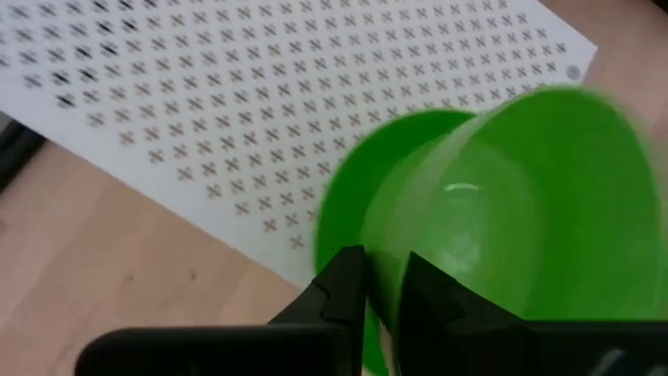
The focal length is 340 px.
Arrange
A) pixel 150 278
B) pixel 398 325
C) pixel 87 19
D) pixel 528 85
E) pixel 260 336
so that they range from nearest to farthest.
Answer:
pixel 260 336, pixel 398 325, pixel 87 19, pixel 528 85, pixel 150 278

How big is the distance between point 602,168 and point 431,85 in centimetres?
9.8

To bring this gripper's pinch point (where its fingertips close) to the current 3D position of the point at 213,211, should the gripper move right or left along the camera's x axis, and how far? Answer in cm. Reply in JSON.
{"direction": "left", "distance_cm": 7.0}

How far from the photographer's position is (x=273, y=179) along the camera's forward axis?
170 millimetres

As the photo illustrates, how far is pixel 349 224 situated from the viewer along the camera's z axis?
0.132 m

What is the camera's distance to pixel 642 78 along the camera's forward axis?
0.430 metres

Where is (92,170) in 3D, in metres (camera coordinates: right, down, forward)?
(-0.218, -0.018, 0.298)

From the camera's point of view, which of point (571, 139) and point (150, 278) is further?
point (150, 278)

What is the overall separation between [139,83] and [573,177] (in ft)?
0.646

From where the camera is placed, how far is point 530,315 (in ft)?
0.469

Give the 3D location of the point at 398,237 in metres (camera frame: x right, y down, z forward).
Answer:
(0.016, 0.012, 0.089)

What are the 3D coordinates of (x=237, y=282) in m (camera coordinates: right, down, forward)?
(-0.092, 0.084, 0.312)

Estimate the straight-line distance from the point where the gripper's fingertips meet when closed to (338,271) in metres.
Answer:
0.030

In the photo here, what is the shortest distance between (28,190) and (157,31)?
0.740 ft

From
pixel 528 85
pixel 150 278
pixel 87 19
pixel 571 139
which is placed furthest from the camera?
pixel 150 278

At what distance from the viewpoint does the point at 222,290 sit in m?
0.308

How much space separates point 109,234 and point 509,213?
1.034 ft

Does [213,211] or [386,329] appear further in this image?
[213,211]

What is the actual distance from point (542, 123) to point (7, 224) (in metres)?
0.388

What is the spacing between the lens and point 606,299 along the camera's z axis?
0.427 ft

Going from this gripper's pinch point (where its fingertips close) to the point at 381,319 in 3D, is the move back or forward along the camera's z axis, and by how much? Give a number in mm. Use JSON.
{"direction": "back", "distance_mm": 20}

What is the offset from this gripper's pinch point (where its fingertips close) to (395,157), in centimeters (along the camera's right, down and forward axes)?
(1.4, -3.3, 2.9)

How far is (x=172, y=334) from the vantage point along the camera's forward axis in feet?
0.116

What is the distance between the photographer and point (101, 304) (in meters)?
0.288

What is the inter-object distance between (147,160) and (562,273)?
0.192 meters

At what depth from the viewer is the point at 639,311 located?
0.123m
